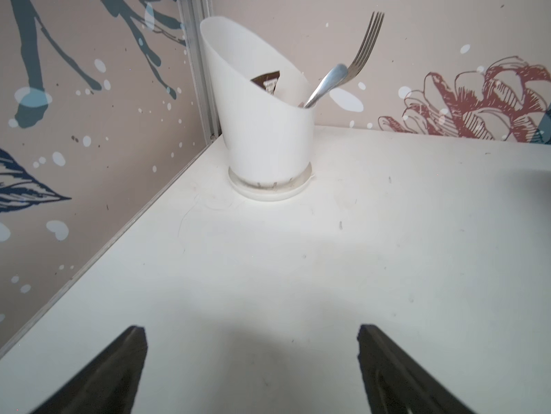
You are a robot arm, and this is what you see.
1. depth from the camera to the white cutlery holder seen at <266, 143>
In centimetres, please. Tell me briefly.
It's roughly 24.0 cm from the lens.
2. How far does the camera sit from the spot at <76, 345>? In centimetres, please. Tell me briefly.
Approximately 17.2 cm.
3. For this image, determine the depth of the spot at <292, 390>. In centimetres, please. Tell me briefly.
It's 15.9 cm away.
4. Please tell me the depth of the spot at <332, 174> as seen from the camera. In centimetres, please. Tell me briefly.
About 34.3 cm from the camera.
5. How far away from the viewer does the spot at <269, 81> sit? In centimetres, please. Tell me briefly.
Its depth is about 26.8 cm.
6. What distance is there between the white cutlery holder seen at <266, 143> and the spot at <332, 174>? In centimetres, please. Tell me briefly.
Just about 13.8 cm.
